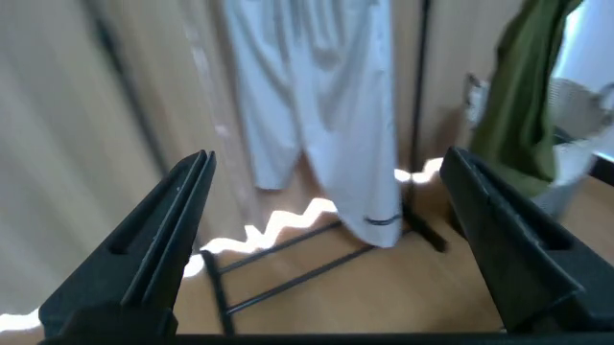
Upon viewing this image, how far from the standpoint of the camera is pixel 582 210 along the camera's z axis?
114.3 cm

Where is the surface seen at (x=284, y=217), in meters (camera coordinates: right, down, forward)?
(-0.079, 0.182, 1.250)

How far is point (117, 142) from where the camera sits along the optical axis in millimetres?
843

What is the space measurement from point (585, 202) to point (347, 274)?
948 mm

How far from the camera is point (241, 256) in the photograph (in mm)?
1162

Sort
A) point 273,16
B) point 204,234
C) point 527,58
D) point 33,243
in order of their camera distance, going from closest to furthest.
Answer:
point 527,58, point 273,16, point 33,243, point 204,234

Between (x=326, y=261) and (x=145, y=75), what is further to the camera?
(x=326, y=261)

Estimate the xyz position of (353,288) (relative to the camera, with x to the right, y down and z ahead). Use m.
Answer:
(0.157, 0.378, 1.003)

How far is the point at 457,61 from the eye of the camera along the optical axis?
3.773ft

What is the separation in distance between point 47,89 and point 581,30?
5.414 ft

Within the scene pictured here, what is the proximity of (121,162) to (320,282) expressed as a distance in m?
0.710

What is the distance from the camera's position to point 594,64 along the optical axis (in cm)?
110.4

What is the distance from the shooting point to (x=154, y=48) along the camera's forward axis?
765 mm

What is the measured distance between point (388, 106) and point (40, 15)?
0.750m

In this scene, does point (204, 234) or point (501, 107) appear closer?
point (501, 107)

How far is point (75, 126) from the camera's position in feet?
2.568

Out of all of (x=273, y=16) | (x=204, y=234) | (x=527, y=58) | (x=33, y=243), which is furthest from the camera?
(x=204, y=234)

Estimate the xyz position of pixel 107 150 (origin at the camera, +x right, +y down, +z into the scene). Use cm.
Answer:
(-53.7, -5.5, 85.4)

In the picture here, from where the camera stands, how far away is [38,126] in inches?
28.93

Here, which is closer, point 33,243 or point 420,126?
point 33,243

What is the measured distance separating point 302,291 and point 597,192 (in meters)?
1.190

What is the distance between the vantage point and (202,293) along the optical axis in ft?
3.473

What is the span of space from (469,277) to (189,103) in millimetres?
993
